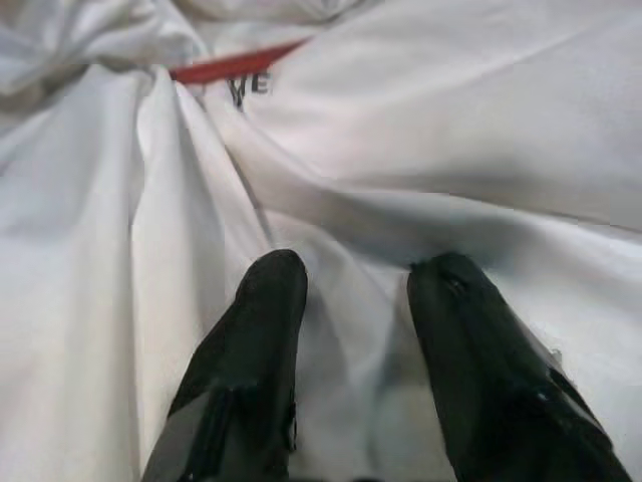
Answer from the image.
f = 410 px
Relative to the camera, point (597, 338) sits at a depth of 9 cm.
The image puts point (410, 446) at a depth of 9 cm.
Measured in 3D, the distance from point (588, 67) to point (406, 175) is 5 cm.
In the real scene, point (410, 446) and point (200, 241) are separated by 7 cm, point to point.
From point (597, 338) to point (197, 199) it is 11 cm.
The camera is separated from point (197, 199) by 12 cm.
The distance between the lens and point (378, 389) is 9 cm.
